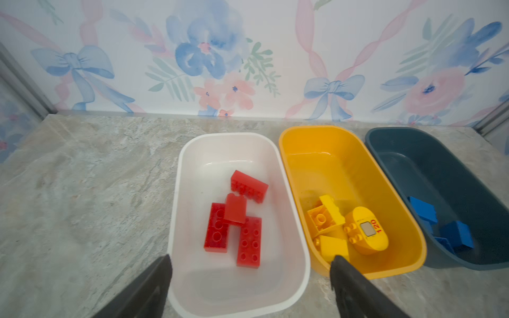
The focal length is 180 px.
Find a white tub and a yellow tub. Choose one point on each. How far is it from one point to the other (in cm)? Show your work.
White tub: pixel (214, 288), depth ≈ 23.8 cm
Yellow tub: pixel (329, 162), depth ≈ 38.2 cm
Gap across the image ≈ 26.8 cm
Depth gap = 38.2 - 23.8 = 14.4 cm
Straight-line distance = √(gap across the image² + depth gap²) = √(26.8² + 14.4²) = 30.4 cm
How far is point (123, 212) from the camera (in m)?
0.29
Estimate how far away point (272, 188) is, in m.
0.32
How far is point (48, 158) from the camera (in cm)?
33.7
